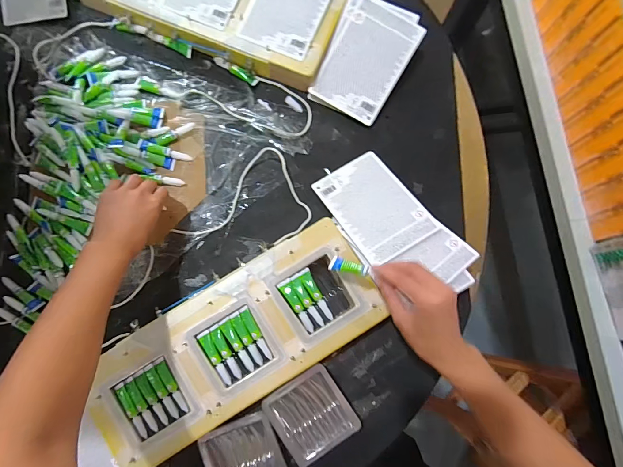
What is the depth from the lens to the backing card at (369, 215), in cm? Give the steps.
Opposite edges: (345, 164), (407, 248)
True size across the view: about 15.9 cm
Size in the image = sqrt((407 - 345)^2 + (248 - 164)^2) = 104 px
Focal length: about 320 px
Distance = focal length * true size / size in the image = 320 * 15.9 / 104 = 48.9 cm
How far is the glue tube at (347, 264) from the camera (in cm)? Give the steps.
Opposite edges: (329, 262), (370, 272)
True size across the view: about 5.4 cm
Size in the image = sqrt((370 - 329)^2 + (272 - 262)^2) = 42 px
Distance = focal length * true size / size in the image = 320 * 5.4 / 42 = 41.1 cm
